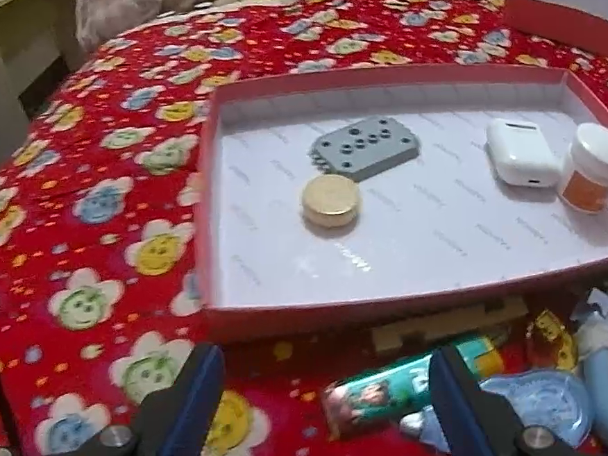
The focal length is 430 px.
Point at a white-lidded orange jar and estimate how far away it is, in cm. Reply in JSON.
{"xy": [594, 178], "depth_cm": 20.9}
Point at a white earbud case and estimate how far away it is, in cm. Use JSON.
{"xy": [520, 153], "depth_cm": 23.4}
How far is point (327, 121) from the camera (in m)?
0.29
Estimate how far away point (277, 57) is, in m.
0.37
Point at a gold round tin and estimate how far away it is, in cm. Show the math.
Position in the image: (331, 202)
Edge pixels: (300, 201), (361, 201)
Apparent size = 361 - 300 = 61 px
Physical size ≈ 3.2 cm
Distance from the camera = focal length × physical size / apparent size = 430 × 3.2 / 61 = 22.6 cm
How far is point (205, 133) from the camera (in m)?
0.23
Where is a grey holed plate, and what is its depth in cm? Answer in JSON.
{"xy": [361, 147], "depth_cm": 25.7}
